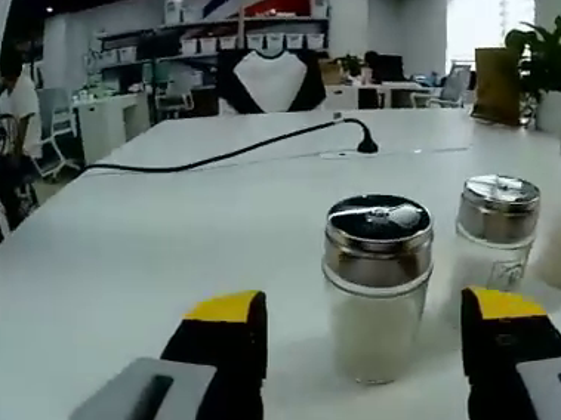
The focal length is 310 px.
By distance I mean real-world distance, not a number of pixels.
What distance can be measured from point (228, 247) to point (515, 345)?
0.237m

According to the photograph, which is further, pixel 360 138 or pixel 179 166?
pixel 360 138

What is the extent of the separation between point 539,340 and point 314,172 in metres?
0.395

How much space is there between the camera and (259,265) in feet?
0.806

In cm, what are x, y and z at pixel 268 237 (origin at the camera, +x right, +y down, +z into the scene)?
(-1.1, 2.5, 28.5)

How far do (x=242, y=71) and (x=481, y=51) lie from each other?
0.920m

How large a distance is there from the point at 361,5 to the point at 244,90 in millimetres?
4532

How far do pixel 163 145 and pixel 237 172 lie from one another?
0.299 m

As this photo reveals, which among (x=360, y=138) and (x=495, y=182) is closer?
(x=495, y=182)

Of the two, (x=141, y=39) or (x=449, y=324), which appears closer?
(x=449, y=324)

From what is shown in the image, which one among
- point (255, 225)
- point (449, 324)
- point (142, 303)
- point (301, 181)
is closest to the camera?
point (449, 324)

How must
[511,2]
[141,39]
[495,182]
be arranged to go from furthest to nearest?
[141,39] → [511,2] → [495,182]

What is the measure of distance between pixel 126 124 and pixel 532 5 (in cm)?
453.0

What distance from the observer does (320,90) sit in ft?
4.085

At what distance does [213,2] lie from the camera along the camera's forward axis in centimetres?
440.2

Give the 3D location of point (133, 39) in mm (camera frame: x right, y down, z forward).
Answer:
(-2770, -2697, 4407)

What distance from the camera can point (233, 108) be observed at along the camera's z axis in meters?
1.156

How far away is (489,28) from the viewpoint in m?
2.469

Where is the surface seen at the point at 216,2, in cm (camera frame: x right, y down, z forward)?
(-132.7, -339.2, 440.4)

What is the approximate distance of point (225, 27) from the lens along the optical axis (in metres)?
4.452

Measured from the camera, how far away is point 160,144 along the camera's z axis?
674 millimetres

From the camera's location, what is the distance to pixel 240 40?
4.402 m

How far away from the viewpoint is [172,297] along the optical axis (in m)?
0.212
